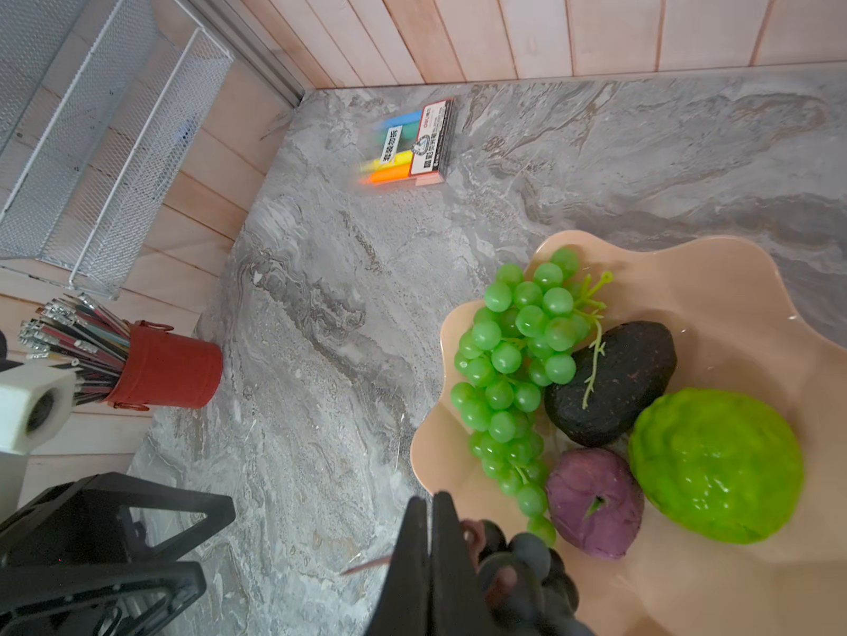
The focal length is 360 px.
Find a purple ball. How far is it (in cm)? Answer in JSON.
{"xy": [594, 493], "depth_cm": 20.2}
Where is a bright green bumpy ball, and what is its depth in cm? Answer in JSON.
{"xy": [714, 451], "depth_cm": 16.7}
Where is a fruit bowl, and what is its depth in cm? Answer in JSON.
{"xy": [824, 579], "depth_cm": 16.5}
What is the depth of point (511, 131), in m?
0.372
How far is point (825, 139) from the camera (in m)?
0.243
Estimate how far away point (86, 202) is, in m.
0.464
